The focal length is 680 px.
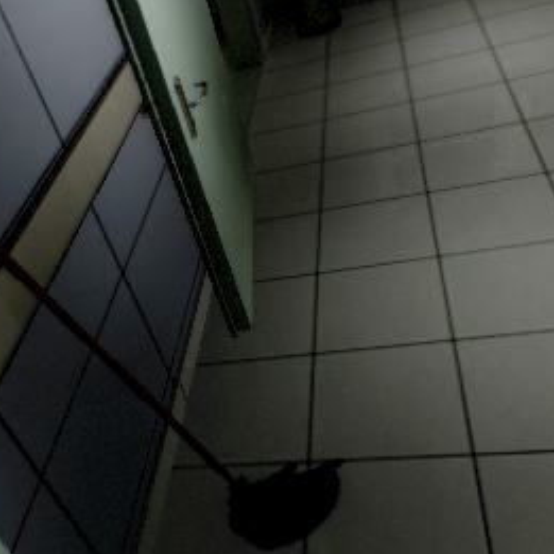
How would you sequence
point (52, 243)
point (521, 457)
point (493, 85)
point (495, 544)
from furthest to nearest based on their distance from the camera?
point (493, 85) → point (521, 457) → point (495, 544) → point (52, 243)

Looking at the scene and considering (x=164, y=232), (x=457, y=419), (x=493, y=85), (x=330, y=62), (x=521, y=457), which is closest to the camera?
(x=521, y=457)

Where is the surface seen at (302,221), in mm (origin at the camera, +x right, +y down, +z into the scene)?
(100, -270, 3404)

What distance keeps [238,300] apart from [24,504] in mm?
1349

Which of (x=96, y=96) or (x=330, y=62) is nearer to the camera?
(x=96, y=96)

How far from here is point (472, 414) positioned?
7.53 ft

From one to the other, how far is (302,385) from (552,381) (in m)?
0.81

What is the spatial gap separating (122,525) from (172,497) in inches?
12.1

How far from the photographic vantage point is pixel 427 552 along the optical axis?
6.42 feet

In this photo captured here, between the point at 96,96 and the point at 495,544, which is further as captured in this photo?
the point at 96,96

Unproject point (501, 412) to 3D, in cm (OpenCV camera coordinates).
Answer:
(69, 43, 228)

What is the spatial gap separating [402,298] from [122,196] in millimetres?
1192

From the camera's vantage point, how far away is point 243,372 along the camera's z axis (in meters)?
2.67

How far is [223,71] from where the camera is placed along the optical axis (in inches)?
138

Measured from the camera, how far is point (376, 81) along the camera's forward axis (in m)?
4.46

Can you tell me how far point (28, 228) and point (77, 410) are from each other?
54cm

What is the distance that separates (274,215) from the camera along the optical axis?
3511mm

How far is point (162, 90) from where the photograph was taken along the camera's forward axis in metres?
2.17

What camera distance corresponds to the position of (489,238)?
298 centimetres

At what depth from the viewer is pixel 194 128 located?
238 centimetres

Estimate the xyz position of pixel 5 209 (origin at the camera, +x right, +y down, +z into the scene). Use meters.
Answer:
(-0.68, -0.17, 1.59)

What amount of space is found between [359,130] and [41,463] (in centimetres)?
292

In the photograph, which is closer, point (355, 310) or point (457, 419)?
point (457, 419)
